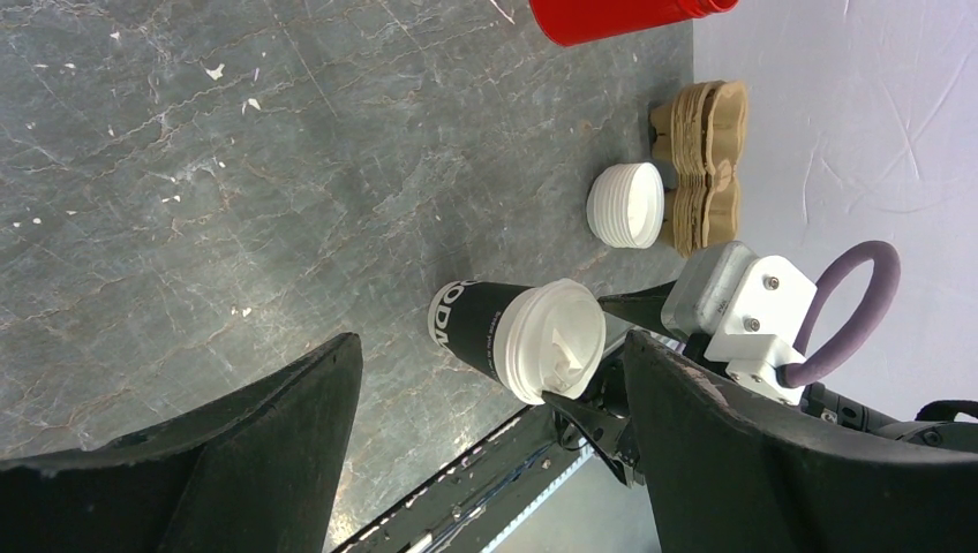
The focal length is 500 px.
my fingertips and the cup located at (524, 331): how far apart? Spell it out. nineteen centimetres
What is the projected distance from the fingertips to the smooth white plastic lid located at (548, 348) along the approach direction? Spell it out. nine centimetres
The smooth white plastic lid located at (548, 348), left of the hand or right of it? right
